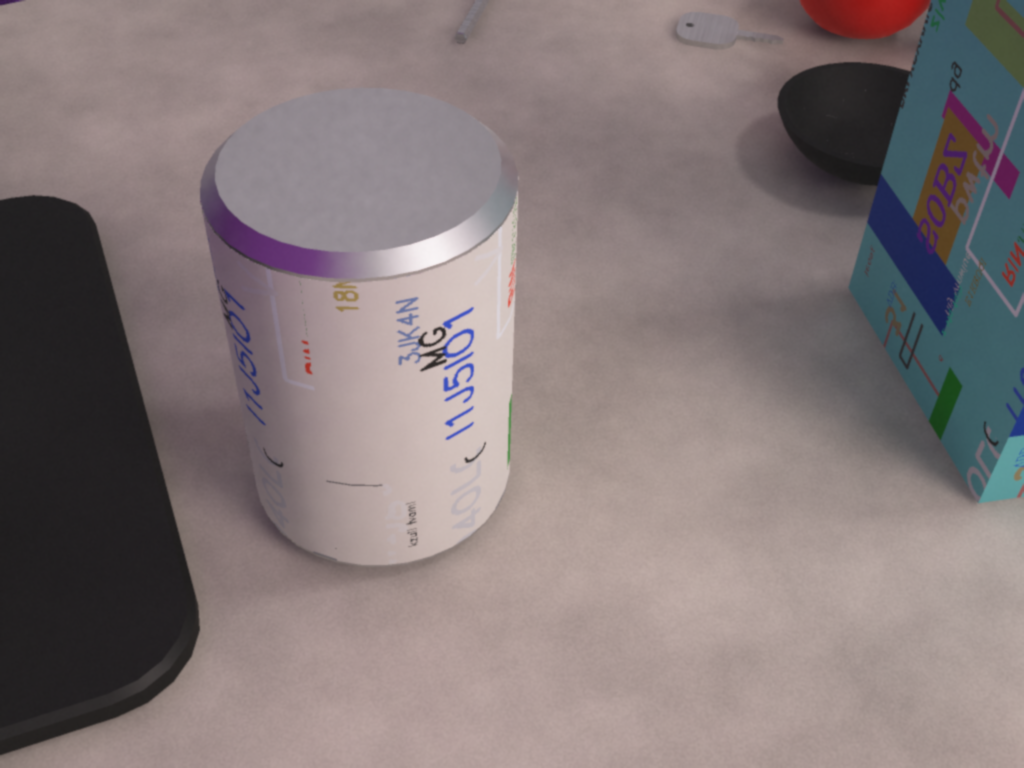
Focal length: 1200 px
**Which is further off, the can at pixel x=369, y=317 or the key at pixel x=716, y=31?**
It's the key.

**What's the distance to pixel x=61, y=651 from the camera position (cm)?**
The depth is 29.9 centimeters.

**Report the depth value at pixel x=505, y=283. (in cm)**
Roughly 28.6 centimeters.

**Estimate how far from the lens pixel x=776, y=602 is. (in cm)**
About 32.6 centimeters.

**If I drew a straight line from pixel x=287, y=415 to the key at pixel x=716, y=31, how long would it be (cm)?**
About 33.6 centimeters.

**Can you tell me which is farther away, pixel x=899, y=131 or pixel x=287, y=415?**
Pixel x=899, y=131, by depth.

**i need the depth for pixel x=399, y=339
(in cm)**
Approximately 26.9 centimeters.

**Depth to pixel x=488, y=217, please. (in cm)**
Approximately 26.8 centimeters.

